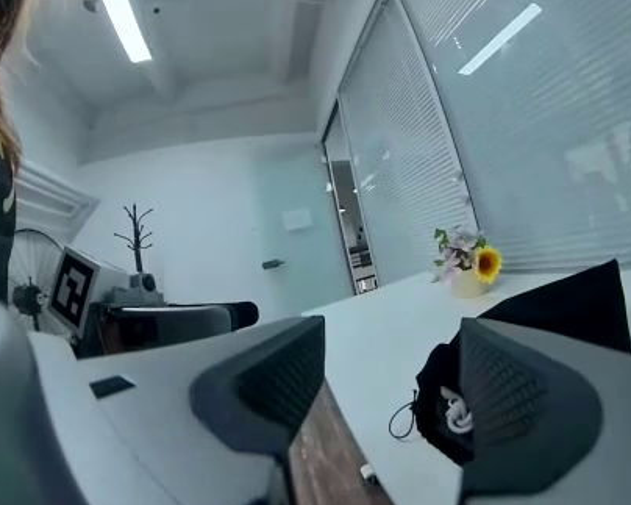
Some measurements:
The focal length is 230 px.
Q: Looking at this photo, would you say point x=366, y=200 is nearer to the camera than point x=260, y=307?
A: Yes
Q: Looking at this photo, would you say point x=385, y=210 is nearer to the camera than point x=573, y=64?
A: No
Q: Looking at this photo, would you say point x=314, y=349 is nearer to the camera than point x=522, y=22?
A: Yes
